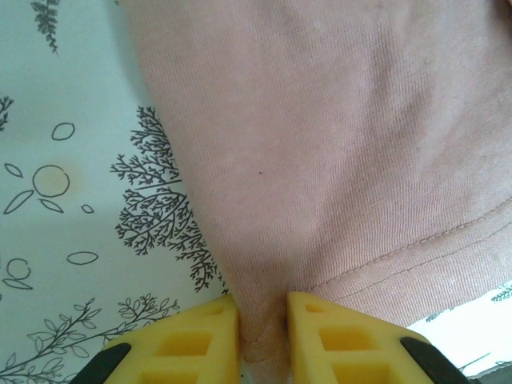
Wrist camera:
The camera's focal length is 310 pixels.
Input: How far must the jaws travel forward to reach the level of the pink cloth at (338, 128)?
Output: Approx. 2.3 centimetres
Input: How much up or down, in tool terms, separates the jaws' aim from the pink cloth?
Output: Up 4.8 centimetres
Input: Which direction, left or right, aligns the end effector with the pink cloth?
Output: Right
